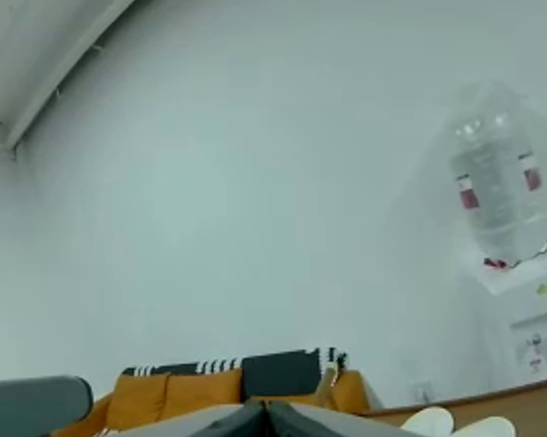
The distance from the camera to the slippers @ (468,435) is 46.2 centimetres.
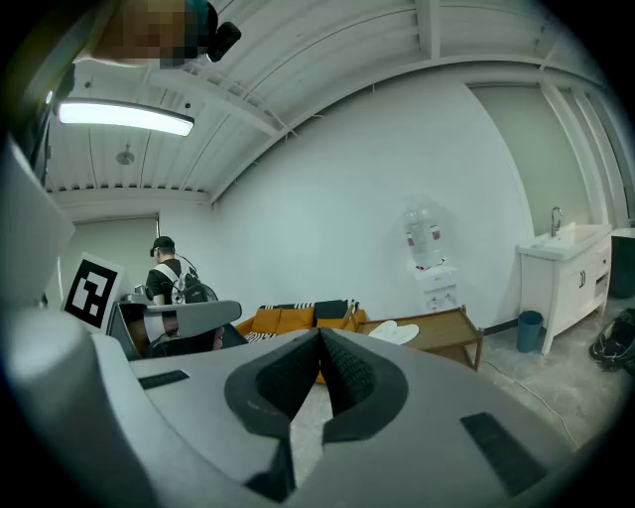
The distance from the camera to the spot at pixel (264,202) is 198.2 centimetres.
